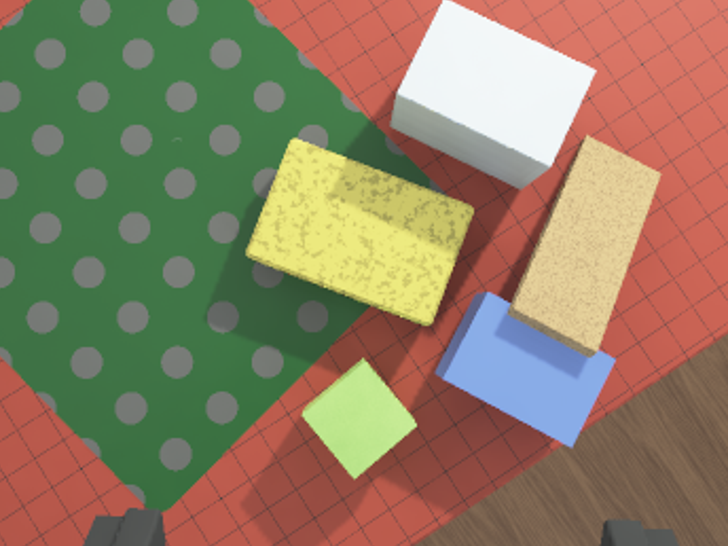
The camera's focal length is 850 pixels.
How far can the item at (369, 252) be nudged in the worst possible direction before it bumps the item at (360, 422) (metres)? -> 0.028 metres.
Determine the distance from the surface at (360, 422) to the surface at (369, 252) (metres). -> 0.086 metres.
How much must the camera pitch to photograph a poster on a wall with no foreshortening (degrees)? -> 87 degrees.
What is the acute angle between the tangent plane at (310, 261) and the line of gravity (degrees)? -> 90 degrees.
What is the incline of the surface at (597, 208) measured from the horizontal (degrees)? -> 23 degrees.
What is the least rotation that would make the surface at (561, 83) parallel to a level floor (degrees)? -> 0 degrees.
